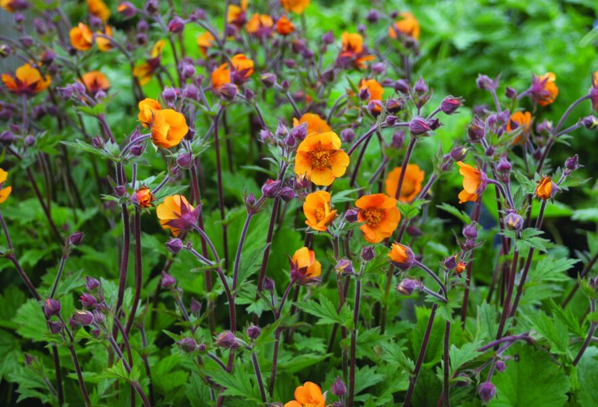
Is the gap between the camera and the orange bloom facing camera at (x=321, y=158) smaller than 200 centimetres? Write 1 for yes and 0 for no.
1
